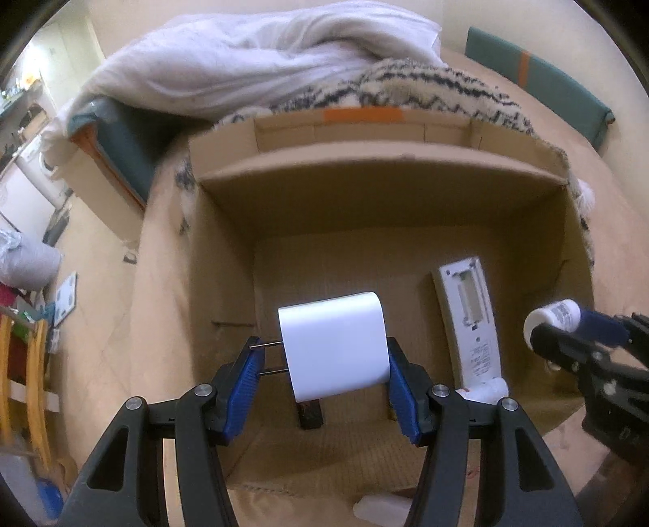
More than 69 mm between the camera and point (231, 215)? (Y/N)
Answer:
Y.
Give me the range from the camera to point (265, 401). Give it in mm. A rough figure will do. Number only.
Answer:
197
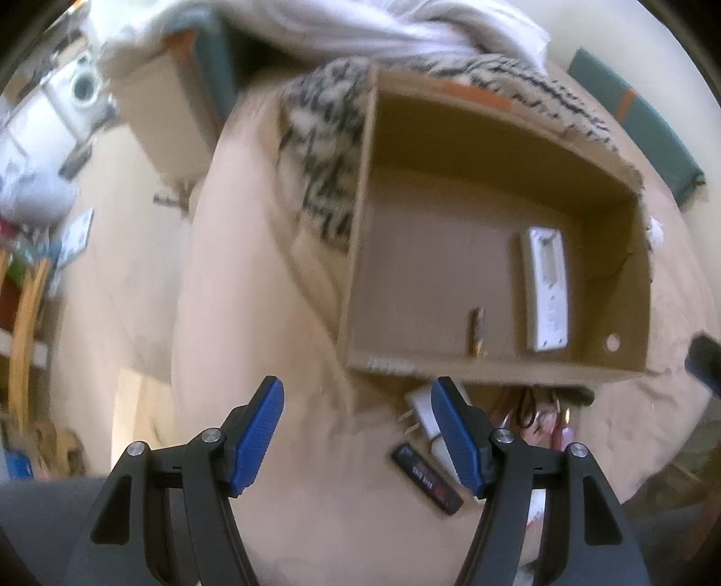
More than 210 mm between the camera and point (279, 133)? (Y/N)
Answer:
Y.
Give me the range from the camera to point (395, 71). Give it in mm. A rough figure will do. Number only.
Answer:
256
